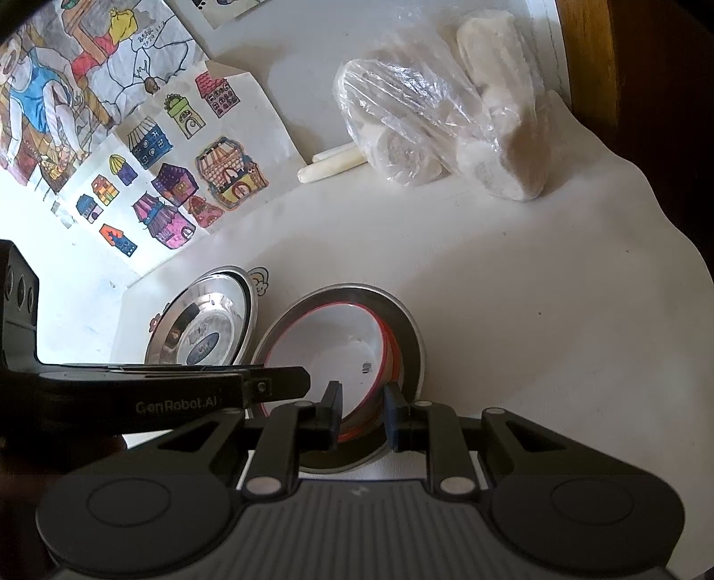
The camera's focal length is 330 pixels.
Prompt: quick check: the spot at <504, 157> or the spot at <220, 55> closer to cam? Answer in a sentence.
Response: Of the spot at <504, 157> and the spot at <220, 55>, the shallower in depth is the spot at <504, 157>.

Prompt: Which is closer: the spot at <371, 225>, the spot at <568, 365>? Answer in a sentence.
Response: In the depth comparison of the spot at <371, 225> and the spot at <568, 365>, the closer one is the spot at <568, 365>.

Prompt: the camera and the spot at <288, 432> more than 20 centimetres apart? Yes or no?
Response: no

